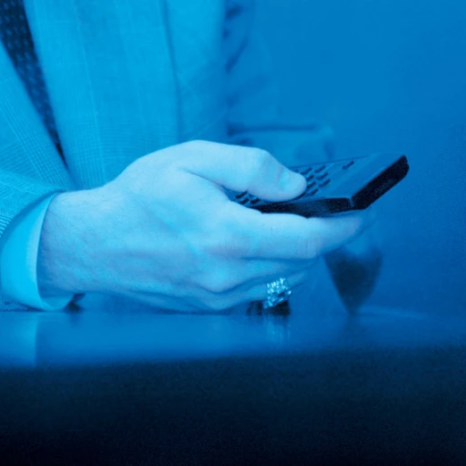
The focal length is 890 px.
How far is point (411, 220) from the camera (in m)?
0.632
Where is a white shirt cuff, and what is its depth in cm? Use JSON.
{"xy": [27, 261], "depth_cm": 53.6}
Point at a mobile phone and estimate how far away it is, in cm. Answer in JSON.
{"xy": [338, 185], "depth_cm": 45.4}
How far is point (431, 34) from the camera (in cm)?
63.8
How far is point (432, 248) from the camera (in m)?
0.599
